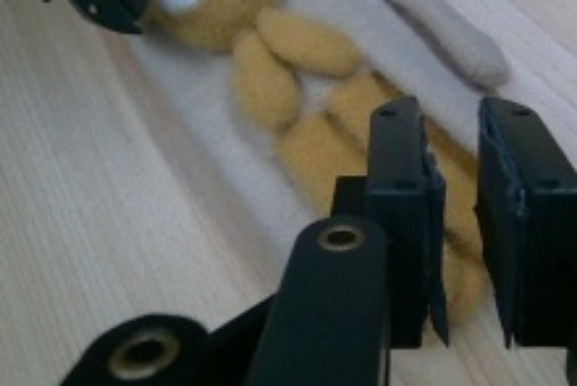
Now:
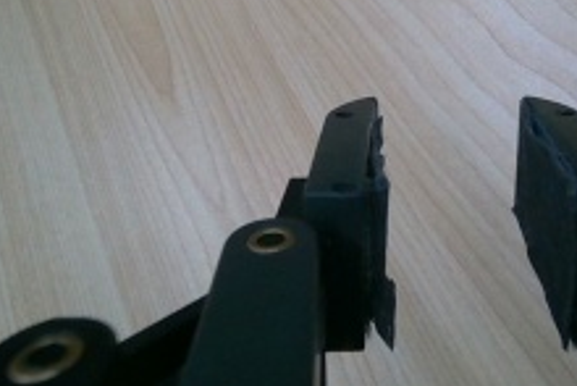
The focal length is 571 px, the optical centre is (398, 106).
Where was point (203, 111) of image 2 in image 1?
out of view
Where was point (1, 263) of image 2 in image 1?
[42, 125]
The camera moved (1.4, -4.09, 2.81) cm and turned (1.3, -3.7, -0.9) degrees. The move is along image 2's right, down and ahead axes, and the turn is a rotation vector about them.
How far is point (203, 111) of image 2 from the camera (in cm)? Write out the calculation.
Same point in image 1: out of view, so can't triangulate
Estimated depth ≈ 19.8 cm
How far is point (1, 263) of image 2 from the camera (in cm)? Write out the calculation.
Same point in image 1: (42, 125)
Lens distortion: small
Corrected for the turn = (42, 125) rotated by (-1.3, 3.7, 0.9) degrees = (91, 132)
Shift in y = 132 - 263 = -131 px
Pixels from centre = 132 - 106 = 26 px
Depth = (focal length · move down - pixels from centre · move ahead) / shift = (571 · (-4.09) - 26 · 2.81) / (-131) = (-2335.39 - 73.06) / (-131) = -2408.45 / (-131) = 18.4 cm
